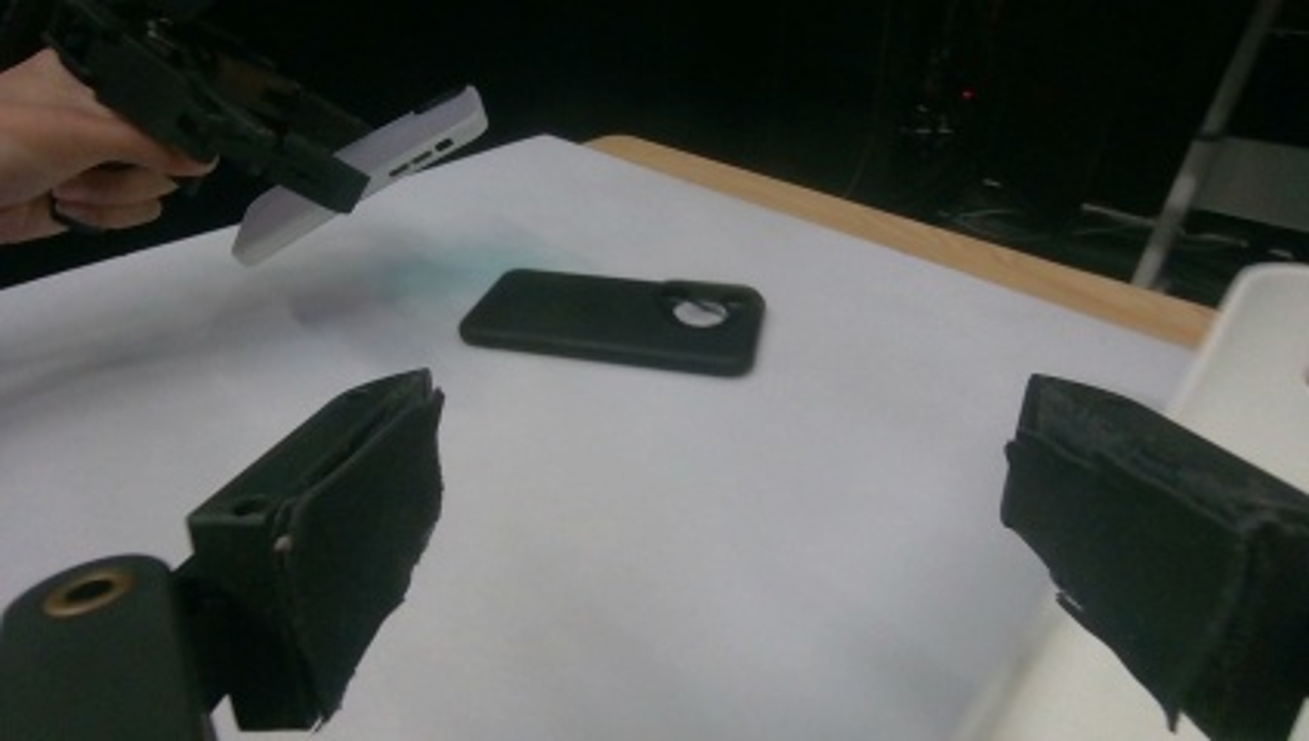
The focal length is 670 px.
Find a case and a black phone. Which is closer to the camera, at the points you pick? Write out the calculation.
Case: at (421, 143), depth: about 32.8 cm
Black phone: at (618, 322), depth: about 36.8 cm
Depths: 32.8 < 36.8
Closer to the camera: case
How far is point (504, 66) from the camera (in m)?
1.357
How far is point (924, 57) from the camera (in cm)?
179.9
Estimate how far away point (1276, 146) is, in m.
1.264
